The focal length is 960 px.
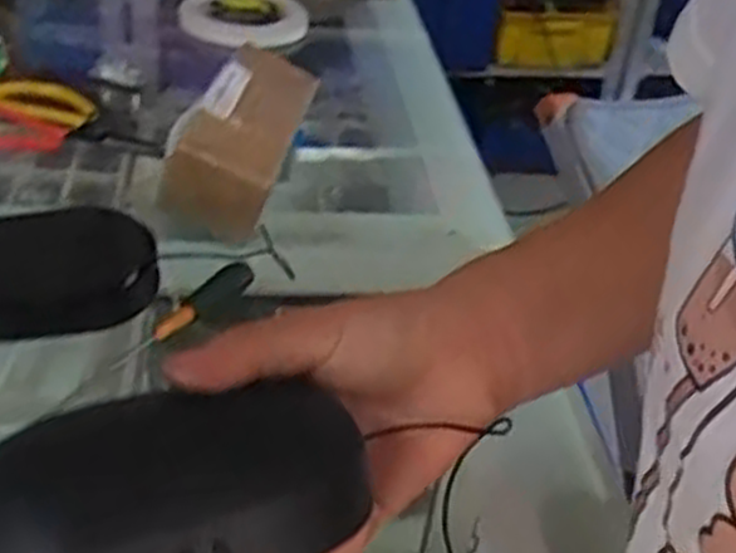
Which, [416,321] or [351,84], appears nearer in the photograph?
[416,321]

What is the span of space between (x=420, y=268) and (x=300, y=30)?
0.351m

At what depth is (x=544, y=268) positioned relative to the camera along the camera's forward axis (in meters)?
0.344

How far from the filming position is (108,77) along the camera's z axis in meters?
0.760

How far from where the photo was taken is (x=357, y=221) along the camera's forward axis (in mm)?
637

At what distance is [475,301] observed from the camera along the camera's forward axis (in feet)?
1.069

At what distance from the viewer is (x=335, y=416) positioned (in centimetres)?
28.1

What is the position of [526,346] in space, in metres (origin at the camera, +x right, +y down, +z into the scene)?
(0.054, 0.024, 0.328)

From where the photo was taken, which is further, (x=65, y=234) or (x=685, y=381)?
(x=65, y=234)

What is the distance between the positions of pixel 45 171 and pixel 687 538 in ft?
2.349

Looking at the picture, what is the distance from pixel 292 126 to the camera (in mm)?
645

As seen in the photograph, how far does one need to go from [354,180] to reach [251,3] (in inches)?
8.45

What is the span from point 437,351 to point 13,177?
642 mm

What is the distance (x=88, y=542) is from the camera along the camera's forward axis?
0.236 metres

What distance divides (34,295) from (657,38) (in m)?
2.214

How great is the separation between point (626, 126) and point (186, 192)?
16.26 inches

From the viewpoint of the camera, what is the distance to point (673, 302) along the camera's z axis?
0.939 feet

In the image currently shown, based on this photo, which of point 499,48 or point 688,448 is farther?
point 499,48

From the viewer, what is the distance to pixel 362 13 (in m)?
0.952

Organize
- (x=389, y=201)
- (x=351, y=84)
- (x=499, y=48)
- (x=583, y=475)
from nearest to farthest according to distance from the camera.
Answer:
(x=583, y=475), (x=389, y=201), (x=351, y=84), (x=499, y=48)

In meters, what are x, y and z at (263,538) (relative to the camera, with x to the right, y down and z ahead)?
(-0.027, 0.068, 0.245)

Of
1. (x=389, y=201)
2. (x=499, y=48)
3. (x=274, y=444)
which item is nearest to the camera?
(x=274, y=444)

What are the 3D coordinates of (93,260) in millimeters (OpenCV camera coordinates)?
(-142, -8, 492)
